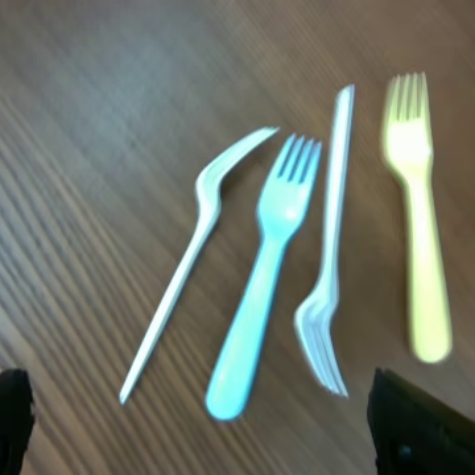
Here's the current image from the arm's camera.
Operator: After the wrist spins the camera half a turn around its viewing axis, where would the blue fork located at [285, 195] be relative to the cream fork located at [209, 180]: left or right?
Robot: left
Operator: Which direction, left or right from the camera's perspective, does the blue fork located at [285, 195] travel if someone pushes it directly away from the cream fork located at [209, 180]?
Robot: right
